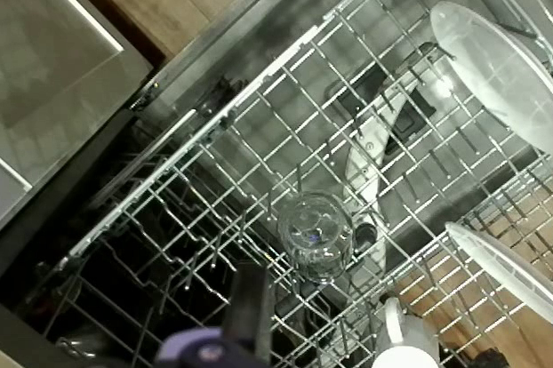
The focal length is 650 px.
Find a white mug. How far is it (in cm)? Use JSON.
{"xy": [404, 366], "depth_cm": 77.0}
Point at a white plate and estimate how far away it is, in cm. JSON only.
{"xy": [511, 270], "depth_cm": 71.4}
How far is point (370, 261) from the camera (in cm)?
84.0
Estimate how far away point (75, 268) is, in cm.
71.5
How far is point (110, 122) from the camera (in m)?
1.04
